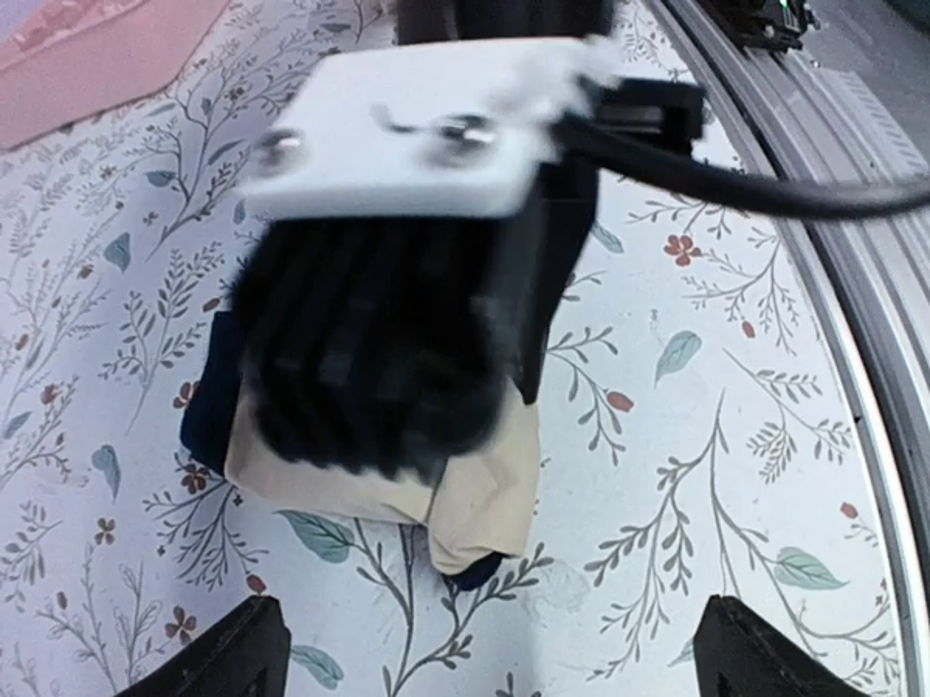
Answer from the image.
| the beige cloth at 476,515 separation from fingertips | 6.0 cm |
